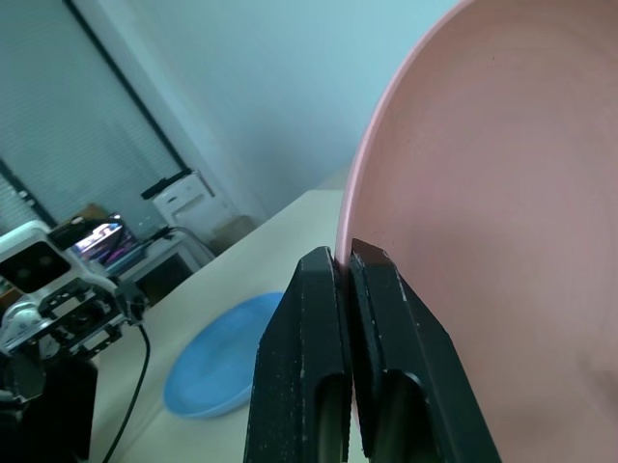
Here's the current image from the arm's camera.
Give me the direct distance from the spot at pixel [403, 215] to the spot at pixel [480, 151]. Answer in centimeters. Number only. 3.9
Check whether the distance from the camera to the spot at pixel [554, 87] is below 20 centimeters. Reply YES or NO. YES
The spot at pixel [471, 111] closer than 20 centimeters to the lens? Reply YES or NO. YES
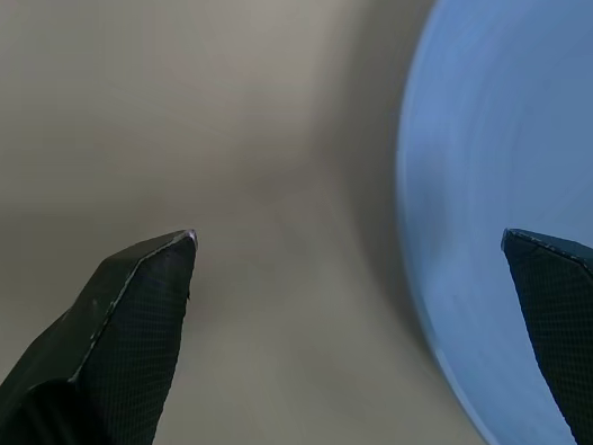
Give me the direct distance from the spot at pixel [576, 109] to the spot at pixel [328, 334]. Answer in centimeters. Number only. 10.0
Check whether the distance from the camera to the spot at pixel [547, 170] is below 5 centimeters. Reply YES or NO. NO
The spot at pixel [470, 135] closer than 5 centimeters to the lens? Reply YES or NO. NO
